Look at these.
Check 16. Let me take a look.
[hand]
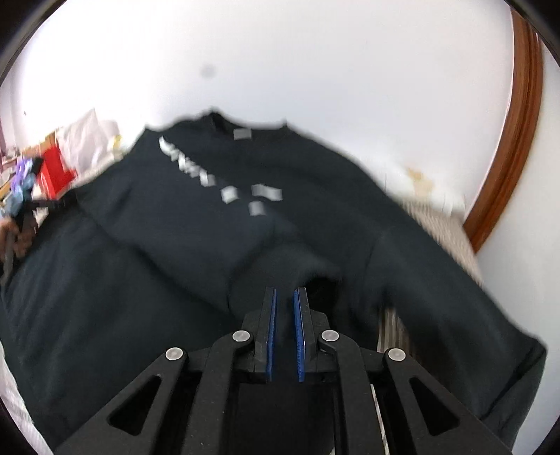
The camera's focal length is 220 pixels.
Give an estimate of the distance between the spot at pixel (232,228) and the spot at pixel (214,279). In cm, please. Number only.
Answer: 5.8
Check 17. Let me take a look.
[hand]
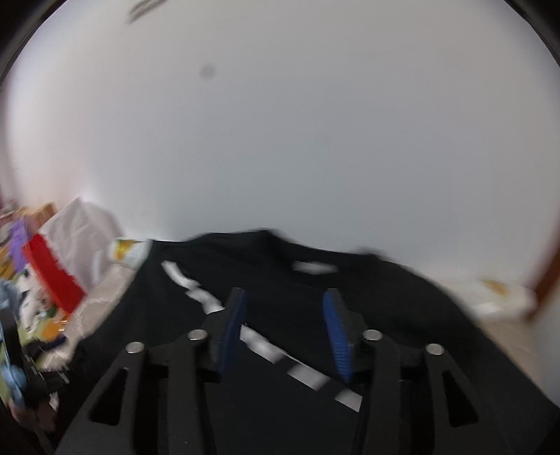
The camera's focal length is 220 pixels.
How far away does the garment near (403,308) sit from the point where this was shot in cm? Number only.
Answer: 22.8
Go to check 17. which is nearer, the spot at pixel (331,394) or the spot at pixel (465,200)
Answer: spot at pixel (331,394)
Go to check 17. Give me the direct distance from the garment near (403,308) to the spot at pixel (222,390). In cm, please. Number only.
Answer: 23.6
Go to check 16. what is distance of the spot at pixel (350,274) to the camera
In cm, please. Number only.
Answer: 21.5
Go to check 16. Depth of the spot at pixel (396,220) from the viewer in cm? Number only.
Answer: 29.2
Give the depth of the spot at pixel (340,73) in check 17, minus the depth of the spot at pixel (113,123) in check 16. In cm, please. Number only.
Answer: -30.0
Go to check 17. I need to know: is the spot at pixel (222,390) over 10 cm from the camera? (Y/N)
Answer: Y
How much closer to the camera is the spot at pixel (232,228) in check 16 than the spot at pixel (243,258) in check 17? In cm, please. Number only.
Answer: 7.8
